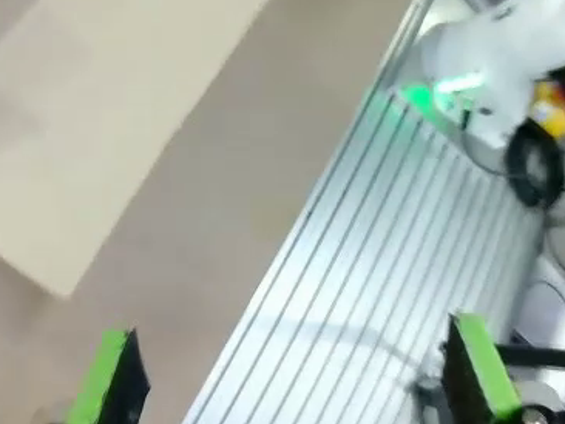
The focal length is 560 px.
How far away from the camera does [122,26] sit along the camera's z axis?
0.336 metres

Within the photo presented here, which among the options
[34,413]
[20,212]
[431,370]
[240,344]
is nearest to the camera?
[20,212]

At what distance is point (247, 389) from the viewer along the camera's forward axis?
642 millimetres

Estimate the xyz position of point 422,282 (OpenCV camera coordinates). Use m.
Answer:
(0.199, 0.103, 0.782)

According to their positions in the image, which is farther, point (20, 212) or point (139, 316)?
point (139, 316)

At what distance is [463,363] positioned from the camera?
0.124 metres

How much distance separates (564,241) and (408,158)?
0.349 metres

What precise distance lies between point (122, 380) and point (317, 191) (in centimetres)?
59.8

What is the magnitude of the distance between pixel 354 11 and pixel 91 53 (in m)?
0.344

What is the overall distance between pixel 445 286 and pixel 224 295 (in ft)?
1.419

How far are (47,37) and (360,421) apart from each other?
0.608 m

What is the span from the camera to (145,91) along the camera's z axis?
1.070 feet

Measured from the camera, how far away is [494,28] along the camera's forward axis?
0.699m

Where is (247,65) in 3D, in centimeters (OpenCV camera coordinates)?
(-3.2, -13.7, 51.2)

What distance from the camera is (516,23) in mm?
666

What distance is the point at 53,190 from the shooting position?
0.986 feet

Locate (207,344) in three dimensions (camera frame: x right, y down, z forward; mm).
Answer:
(-64, 115, 473)

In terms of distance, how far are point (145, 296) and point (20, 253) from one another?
173 millimetres

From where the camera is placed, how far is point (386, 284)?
0.751 meters

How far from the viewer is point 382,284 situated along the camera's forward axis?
748 mm

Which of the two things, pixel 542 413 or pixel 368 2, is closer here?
pixel 542 413

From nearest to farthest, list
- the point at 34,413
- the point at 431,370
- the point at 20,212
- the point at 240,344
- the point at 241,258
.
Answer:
the point at 20,212 → the point at 34,413 → the point at 241,258 → the point at 240,344 → the point at 431,370

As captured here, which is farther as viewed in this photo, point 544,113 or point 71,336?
point 544,113
